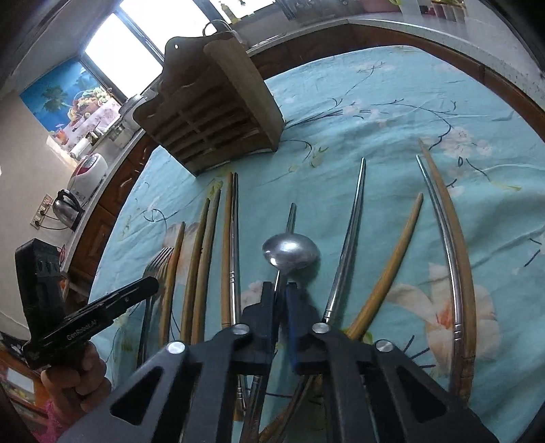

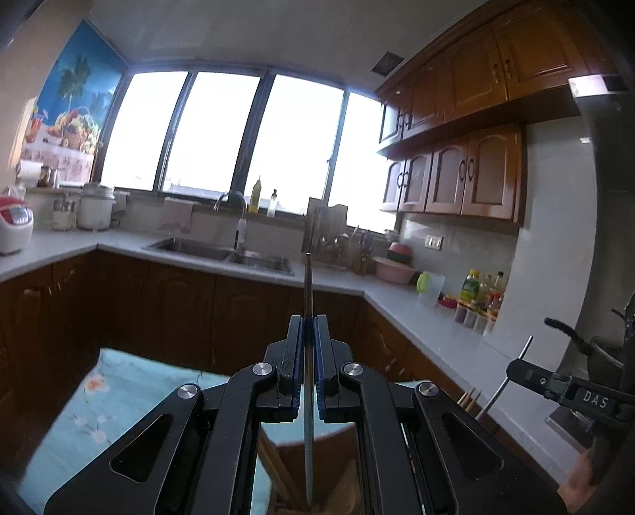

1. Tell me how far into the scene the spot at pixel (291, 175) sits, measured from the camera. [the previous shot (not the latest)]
About 0.183 m.
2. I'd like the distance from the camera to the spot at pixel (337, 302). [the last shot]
About 1.175 m.
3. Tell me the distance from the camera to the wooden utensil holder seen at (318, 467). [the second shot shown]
About 0.169 m.
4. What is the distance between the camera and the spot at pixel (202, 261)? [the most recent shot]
About 1.077 m.
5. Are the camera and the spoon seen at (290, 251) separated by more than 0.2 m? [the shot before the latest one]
No.
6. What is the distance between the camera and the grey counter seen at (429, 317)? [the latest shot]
About 0.924 m.
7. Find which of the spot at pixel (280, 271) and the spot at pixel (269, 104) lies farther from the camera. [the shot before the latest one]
The spot at pixel (269, 104).
